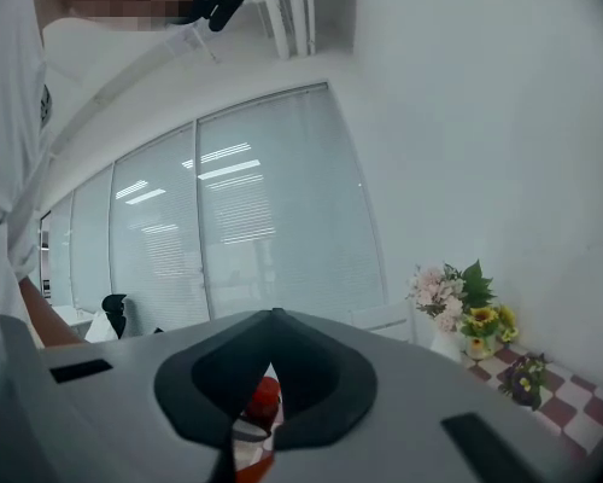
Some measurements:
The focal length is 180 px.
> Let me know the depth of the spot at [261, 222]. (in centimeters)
104.9
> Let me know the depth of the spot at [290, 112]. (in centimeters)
104.9
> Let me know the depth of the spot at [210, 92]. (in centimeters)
107.8
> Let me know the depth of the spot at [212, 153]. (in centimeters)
107.9
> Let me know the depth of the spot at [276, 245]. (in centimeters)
104.0
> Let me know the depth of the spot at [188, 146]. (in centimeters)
108.4
